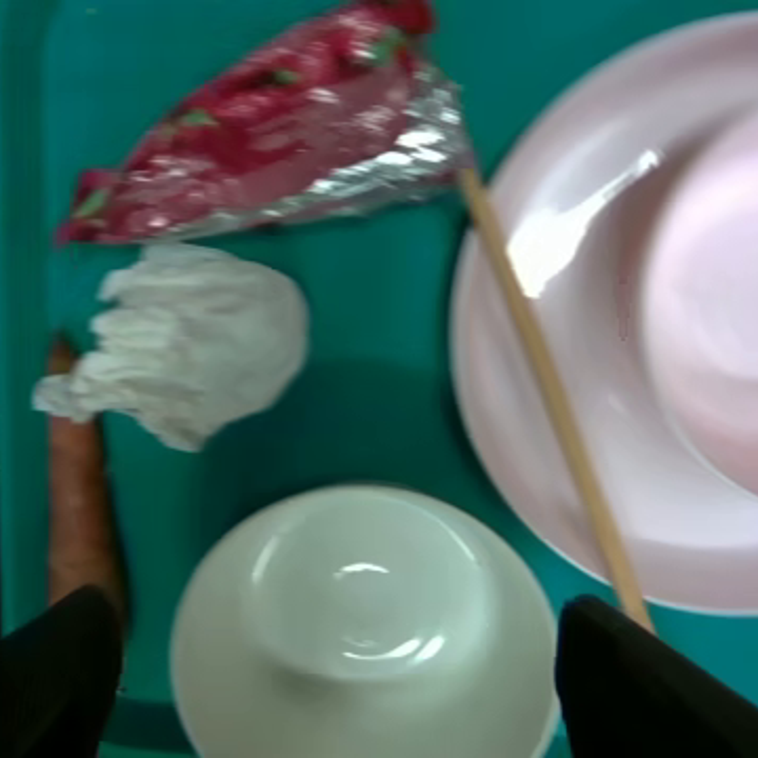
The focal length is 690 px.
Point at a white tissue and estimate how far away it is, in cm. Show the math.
Position in the image: (196, 358)
Edge pixels: (94, 320), (292, 376)
Span in pixels = √((292 − 94)² + (376 − 320)²) = 206 px
Real span ≈ 6.5 cm
Distance = focal length × real span ÷ span in pixels = 690 × 6.5 ÷ 206 = 21.8 cm
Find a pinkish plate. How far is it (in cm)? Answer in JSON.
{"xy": [740, 556], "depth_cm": 23.2}
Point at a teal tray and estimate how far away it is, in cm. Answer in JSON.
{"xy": [97, 62], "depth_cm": 23.4}
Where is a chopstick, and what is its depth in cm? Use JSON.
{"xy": [468, 177], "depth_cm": 20.4}
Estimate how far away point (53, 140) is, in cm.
23.9
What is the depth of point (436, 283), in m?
0.235
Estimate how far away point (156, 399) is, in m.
0.213
